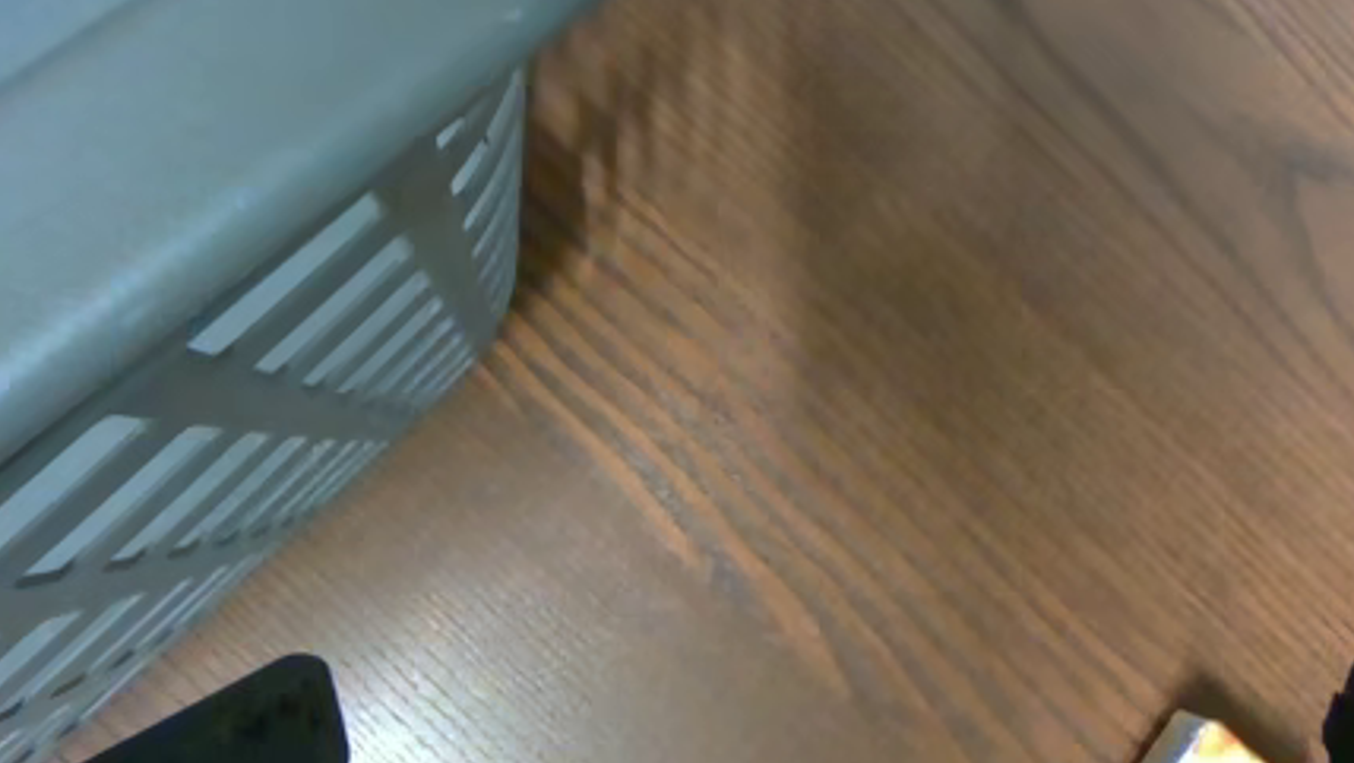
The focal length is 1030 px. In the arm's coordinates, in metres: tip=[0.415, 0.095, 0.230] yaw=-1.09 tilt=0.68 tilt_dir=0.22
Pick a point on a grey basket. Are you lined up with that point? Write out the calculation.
Grey basket: pixel (162, 239)
Going straight down, the gripper lands at: (667, 604)
Gap right in the picture ~ -0.053 m
Gap up in the picture ~ 0.038 m
Picture right, in the arm's axes = (cos(yaw), sin(yaw)) = (cos(-1.09), sin(-1.09)) = (0.462, -0.887)
Picture up, in the arm's axes = (-sin(yaw), cos(yaw)) = (0.887, 0.462)
Move = gap right * picture right + gap up * picture up = -0.053 * (0.462, -0.887) + 0.038 * (0.887, 0.462) = (0.009, 0.065) m
Goal = tip + move = (0.415, 0.095) + (0.009, 0.065) = (0.424, 0.160) m
Distance to move = sqrt(0.009**2 + 0.065**2) = 0.066 m
Lined up (within 0.02 m)? 0.066 >= 0.02, so no
